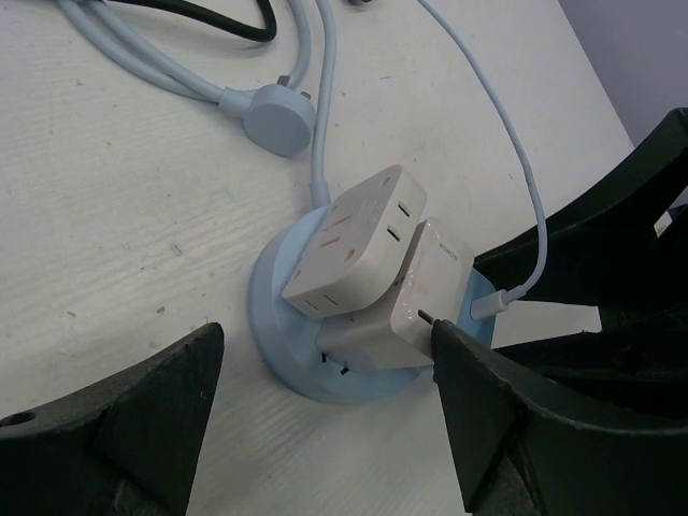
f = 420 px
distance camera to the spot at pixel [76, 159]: 18.0 centimetres.
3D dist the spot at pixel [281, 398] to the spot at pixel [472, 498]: 11.4 centimetres.
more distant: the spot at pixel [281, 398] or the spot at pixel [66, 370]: The spot at pixel [281, 398].
